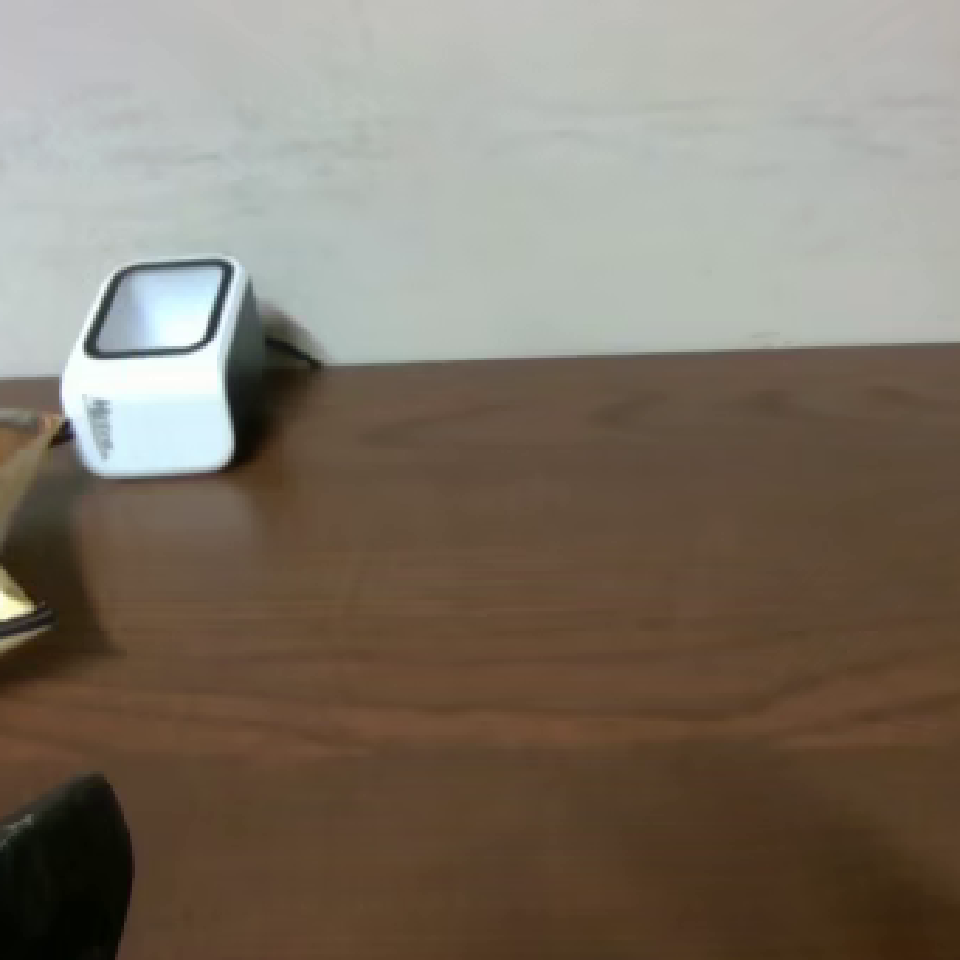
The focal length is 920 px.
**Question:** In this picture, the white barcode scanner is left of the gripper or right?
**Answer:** left

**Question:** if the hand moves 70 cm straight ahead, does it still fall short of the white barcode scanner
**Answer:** no

